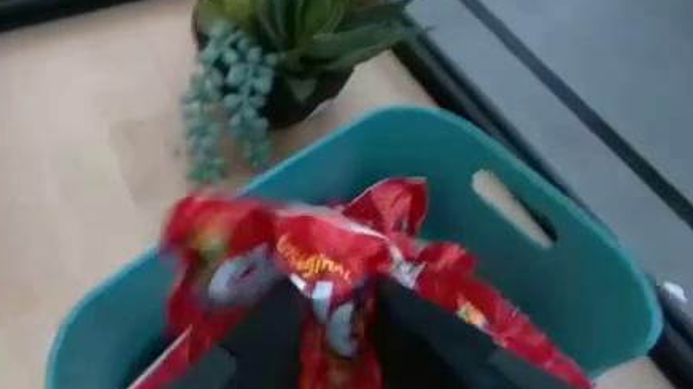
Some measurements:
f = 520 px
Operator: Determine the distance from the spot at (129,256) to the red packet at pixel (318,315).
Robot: 0.198 m.
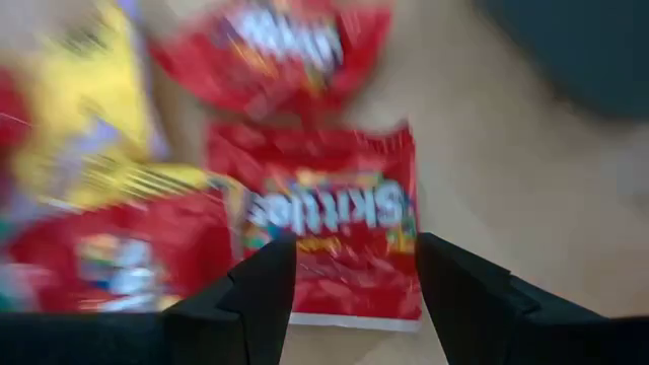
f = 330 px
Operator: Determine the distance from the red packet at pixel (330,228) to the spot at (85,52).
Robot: 0.128 m.
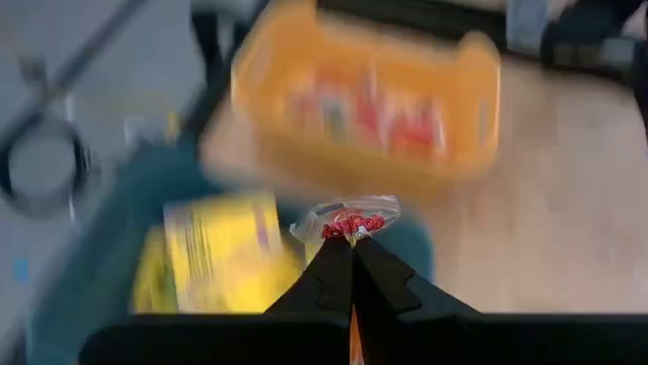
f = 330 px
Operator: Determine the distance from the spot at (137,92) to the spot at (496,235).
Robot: 1.475 m.
